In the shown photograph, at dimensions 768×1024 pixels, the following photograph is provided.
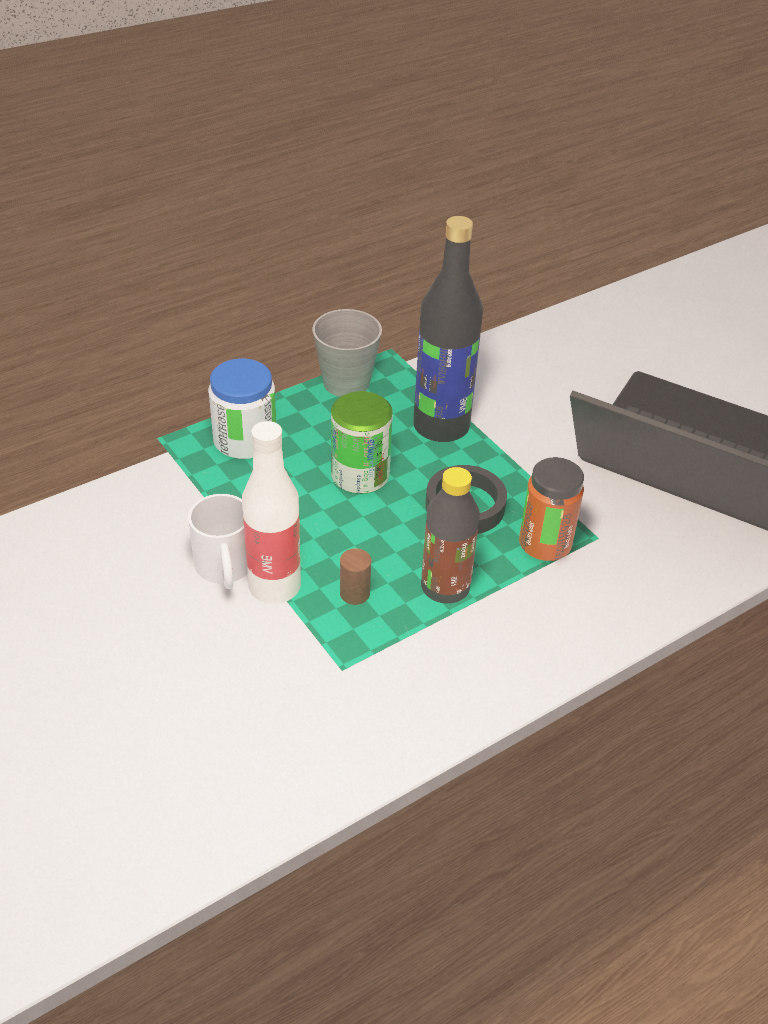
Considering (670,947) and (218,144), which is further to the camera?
(218,144)

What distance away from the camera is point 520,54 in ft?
14.50

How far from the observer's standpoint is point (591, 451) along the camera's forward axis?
142.8cm

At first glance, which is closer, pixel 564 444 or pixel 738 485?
pixel 738 485

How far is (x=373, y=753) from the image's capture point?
114.8 centimetres

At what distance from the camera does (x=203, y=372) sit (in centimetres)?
295.2

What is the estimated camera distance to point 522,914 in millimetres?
1934

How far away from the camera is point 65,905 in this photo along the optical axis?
3.360 feet

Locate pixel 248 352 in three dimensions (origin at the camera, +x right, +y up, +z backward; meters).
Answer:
(-0.360, 0.423, -3.019)

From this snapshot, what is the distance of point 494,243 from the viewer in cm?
344.2

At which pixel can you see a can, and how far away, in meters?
(361, 442), 1.348 meters

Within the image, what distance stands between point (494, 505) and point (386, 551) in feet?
0.47

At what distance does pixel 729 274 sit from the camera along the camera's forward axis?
179.5cm

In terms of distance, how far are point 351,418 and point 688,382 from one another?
21.00 inches

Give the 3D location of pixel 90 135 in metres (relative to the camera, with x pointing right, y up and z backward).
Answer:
(-0.992, 1.272, -3.841)

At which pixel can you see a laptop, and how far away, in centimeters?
(679, 450), 129.1 centimeters

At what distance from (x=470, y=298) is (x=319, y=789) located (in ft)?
1.97

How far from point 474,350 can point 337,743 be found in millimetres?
524

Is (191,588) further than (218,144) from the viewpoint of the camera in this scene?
No
